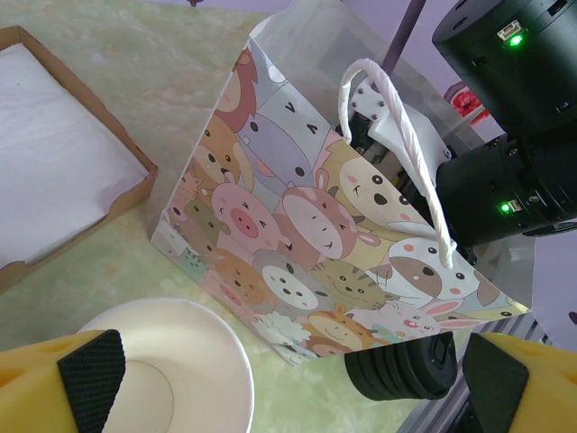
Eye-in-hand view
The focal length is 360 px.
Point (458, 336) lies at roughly 545 mm from the camera.
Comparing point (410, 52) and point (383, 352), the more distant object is point (410, 52).
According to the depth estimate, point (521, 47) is 135 mm from the camera.
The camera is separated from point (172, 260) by 377 mm.
